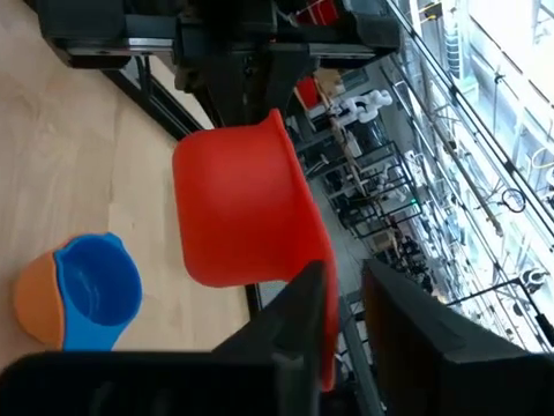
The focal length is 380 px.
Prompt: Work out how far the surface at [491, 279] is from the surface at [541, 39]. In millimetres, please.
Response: Around 2697 mm

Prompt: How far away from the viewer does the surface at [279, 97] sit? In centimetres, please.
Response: Around 20.6 cm

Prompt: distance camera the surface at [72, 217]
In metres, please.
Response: Around 0.378 m

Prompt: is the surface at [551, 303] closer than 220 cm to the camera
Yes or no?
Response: No

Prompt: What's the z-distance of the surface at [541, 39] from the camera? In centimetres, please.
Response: Around 319.7 cm

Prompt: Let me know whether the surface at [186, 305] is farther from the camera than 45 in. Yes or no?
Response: No

